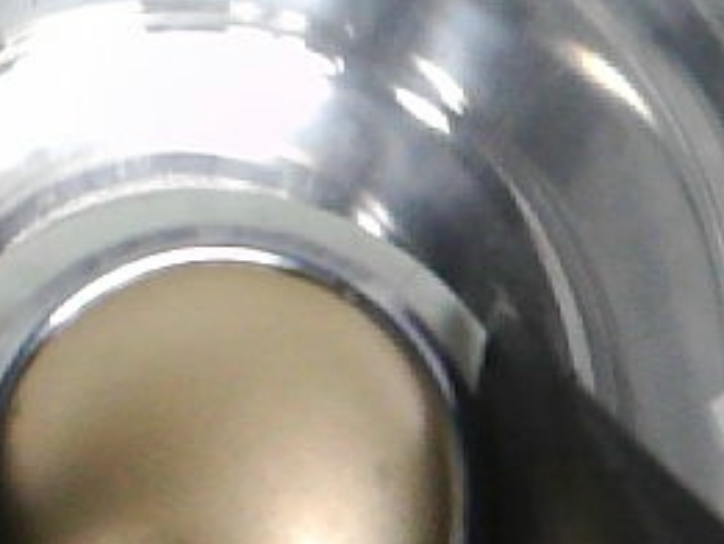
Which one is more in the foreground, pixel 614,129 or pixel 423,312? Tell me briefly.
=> Pixel 423,312, I think.
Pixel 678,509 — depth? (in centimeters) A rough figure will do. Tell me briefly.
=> 9 cm from the camera.
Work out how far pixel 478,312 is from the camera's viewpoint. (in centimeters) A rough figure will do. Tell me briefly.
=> Estimated at 26 cm.
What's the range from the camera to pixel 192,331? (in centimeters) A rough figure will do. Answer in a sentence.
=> Its depth is about 11 cm.
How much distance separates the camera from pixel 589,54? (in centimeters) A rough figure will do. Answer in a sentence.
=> The camera is 22 cm from pixel 589,54.
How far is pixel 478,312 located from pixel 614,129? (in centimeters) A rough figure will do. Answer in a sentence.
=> The distance is about 4 cm.
